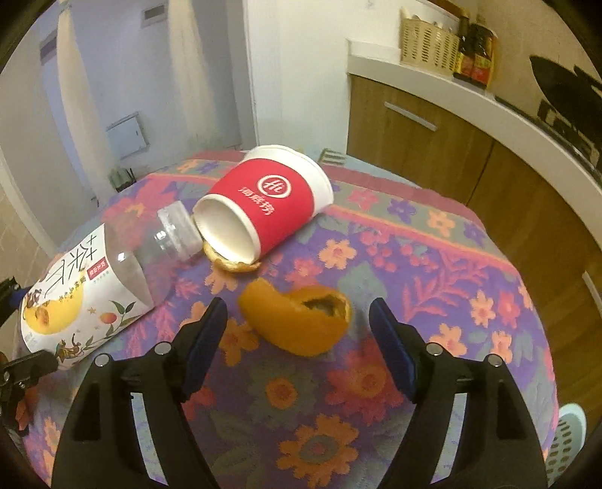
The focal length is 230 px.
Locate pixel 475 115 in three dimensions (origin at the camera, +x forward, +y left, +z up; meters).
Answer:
(0.226, -0.258, 0.191)

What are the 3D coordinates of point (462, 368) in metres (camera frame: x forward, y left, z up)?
(0.060, -0.060, -0.045)

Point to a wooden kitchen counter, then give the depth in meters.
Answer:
[452, 124], 0.282 meters

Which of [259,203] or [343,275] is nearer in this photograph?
[259,203]

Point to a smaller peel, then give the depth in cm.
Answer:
[233,263], 13.7 cm

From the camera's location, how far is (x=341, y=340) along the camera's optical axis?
4.97 inches

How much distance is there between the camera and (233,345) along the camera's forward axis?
4.98 inches

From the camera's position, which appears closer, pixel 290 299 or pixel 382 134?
pixel 290 299

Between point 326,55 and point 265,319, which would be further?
point 326,55

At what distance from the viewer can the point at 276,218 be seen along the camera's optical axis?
0.135 metres

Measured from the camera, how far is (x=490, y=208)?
275 millimetres

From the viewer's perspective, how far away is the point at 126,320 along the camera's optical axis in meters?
0.119

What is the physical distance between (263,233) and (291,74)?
472 mm

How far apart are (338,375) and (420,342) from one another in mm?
56

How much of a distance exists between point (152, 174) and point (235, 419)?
1.044ft

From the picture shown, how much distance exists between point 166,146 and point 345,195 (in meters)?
0.872

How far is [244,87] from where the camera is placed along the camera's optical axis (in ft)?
1.519

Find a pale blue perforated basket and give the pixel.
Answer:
(568,444)

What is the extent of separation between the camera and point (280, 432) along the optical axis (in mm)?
93

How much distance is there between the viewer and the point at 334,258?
16.5cm

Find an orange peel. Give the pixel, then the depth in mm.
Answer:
[301, 320], 102 mm
